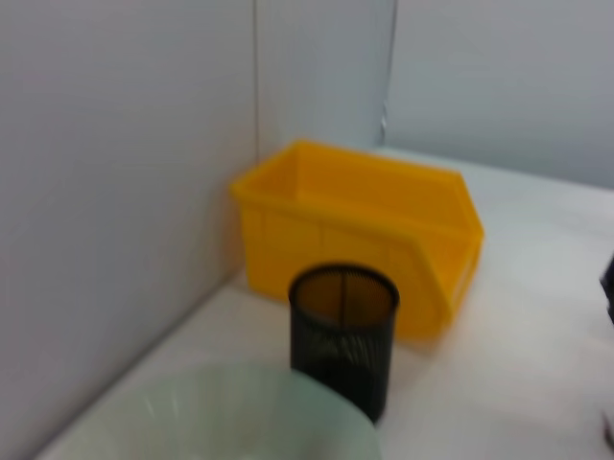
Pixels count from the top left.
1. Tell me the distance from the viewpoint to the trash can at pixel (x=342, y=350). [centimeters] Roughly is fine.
41 cm.
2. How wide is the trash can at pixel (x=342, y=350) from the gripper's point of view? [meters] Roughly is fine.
0.07 m.
